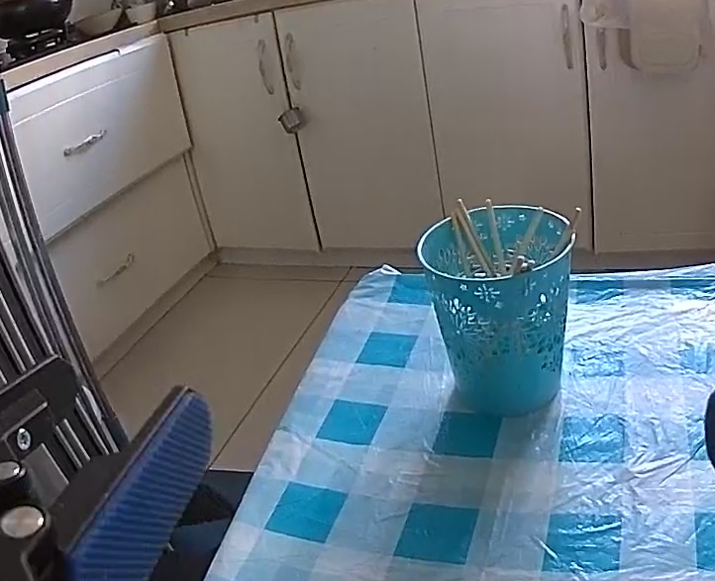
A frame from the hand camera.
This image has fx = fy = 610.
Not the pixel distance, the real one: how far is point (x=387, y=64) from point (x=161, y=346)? ~0.93 m
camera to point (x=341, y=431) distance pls 0.57 m from the camera.
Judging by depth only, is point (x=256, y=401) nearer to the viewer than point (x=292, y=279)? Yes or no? Yes
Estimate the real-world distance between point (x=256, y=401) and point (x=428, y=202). Best guess: 0.65 m.
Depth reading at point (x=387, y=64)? 1.37 m from the camera.
